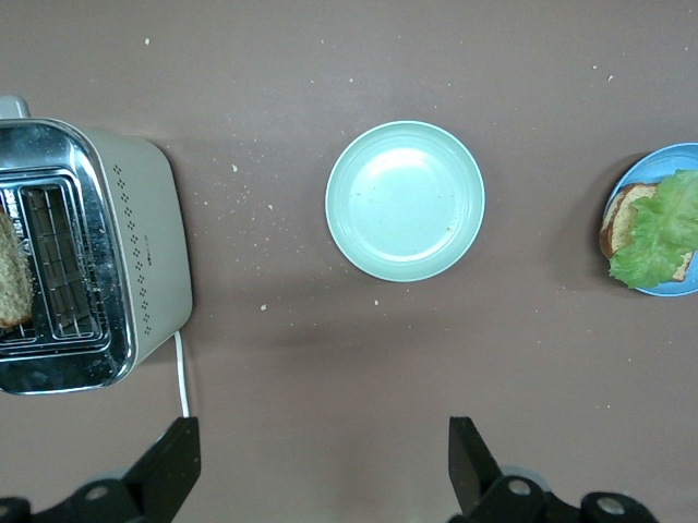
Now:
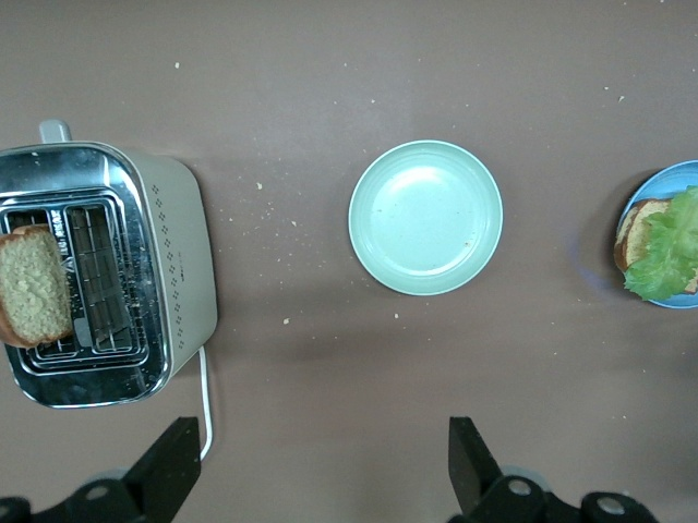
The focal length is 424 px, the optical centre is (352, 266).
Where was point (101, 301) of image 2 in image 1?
[64, 285]
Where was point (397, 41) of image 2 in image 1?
[376, 17]
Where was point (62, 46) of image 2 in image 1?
[25, 19]
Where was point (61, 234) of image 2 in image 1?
[16, 215]
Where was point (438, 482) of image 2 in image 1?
[420, 470]
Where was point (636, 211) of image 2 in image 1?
[622, 196]
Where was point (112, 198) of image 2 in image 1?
[69, 178]
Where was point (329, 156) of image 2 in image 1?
[306, 137]
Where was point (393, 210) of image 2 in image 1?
[372, 194]
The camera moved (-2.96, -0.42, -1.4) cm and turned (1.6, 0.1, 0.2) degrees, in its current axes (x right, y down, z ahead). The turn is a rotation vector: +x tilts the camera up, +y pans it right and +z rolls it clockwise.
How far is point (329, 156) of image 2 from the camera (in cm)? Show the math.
Same point in image 1: (306, 137)
Lens distortion: small
With the camera's turn undone = (306, 137) rotated by (-1.6, -0.1, -0.2) degrees = (305, 150)
Disparity in x = 305 - 329 = -24 px
Pixels from centre = 305 - 352 = -47 px
Depth = (focal length · move right - pixels from centre · move ahead) / disparity = (424 · (-2.96) - (-47) · (-1.4)) / (-24) = (-1255.04 - 65.8) / (-24) = -1320.84 / (-24) = 55.0 cm
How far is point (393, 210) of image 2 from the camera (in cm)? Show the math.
Same point in image 1: (372, 194)
Lens distortion: small
With the camera's turn undone = (372, 194) rotated by (-1.6, -0.1, -0.2) degrees = (371, 206)
Disparity in x = 371 - 393 = -22 px
Pixels from centre = 371 - 352 = 19 px
Depth = (focal length · move right - pixels from centre · move ahead) / disparity = (424 · (-2.96) - 19 · (-1.4)) / (-22) = (-1255.04 - (-26.6)) / (-22) = -1228.44 / (-22) = 55.8 cm
